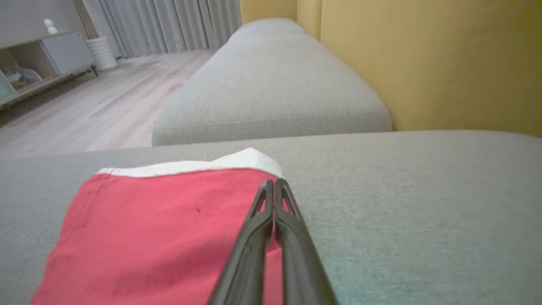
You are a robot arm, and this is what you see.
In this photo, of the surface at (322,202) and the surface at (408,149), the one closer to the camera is the surface at (322,202).
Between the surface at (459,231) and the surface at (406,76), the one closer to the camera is the surface at (459,231).
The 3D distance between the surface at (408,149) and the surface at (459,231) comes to 0.123 m.
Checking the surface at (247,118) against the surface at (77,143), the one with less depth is the surface at (247,118).
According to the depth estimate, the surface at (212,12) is 2.831 m from the camera.
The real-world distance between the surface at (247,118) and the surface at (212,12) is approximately 3.246 m.
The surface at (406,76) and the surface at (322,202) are 0.406 m apart.
